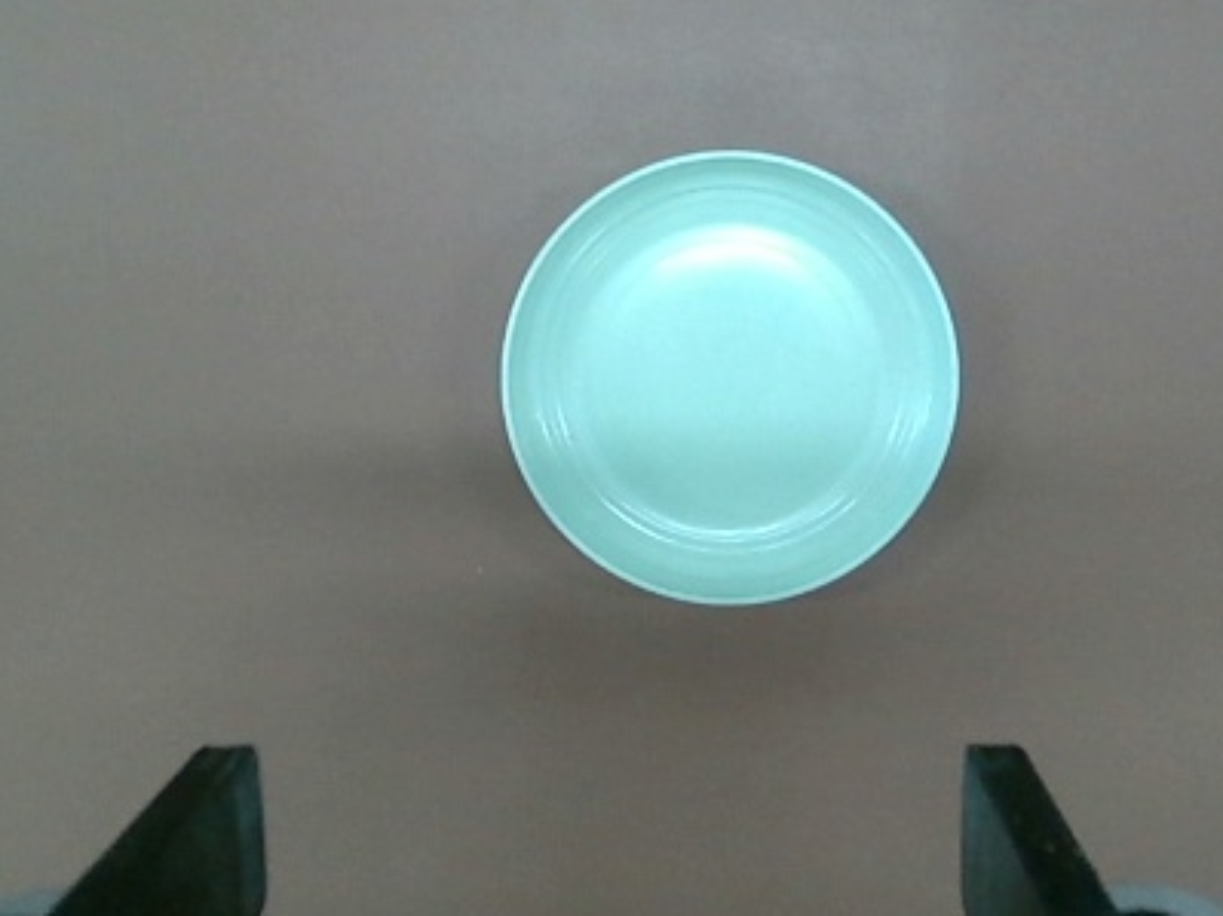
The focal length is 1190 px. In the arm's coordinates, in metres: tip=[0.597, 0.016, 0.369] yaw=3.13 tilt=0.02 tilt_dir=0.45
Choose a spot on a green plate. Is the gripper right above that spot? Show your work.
Green plate: pixel (731, 356)
Where the gripper would land: (686, 380)
Offset right in the image ≈ 0.020 m
Offset up in the image ≈ 0.009 m
Image right, in the arm's axes = (cos(yaw), sin(yaw)) = (cos(3.13), sin(3.13)) = (-1.000, 0.012)
Image up, in the arm's axes = (-sin(yaw), cos(yaw)) = (-0.012, -1.000)
Move = offset right * image right + offset up * image up = 0.020 * (-1.000, 0.012) + 0.009 * (-0.012, -1.000) = (-0.020, -0.009) m
Goal = tip + move = (0.597, 0.016) + (-0.020, -0.009) = (0.577, 0.007) m
Distance to move = sqrt((-0.020)^2 + (-0.009)^2) = 0.022 m
Lined up (within 0.02 m)? 0.022 >= 0.02, so no
